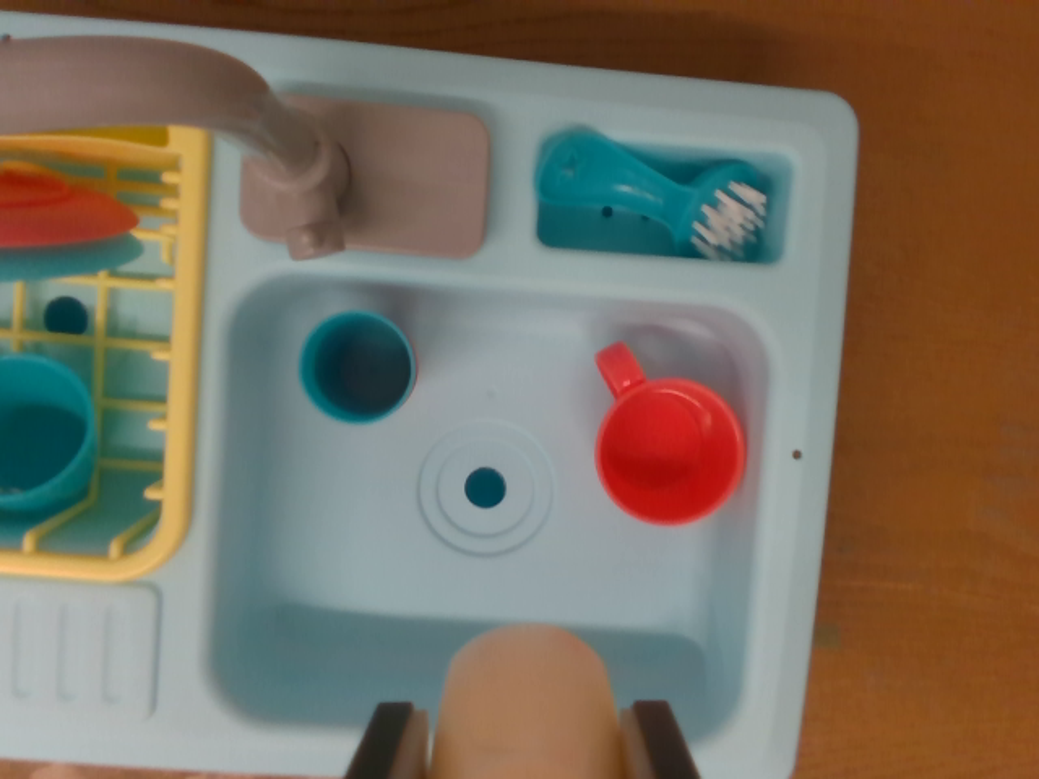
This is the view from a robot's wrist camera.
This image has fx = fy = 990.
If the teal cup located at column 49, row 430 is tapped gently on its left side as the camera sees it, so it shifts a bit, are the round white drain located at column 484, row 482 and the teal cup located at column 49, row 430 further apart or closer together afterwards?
Closer together.

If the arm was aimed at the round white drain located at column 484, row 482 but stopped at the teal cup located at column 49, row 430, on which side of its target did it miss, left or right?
Left.

